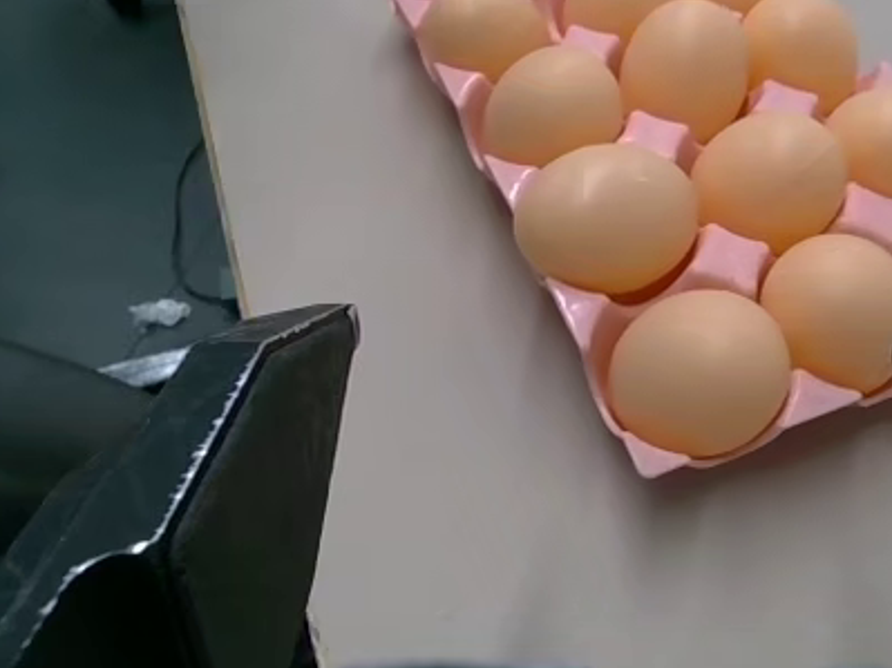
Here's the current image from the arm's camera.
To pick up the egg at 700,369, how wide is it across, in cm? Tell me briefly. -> A gripper closing on the egg at 700,369 needs an opening of about 4.3 cm.
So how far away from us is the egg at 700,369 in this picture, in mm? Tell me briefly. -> In camera coordinates, the egg at 700,369 has a depth of 201 mm.
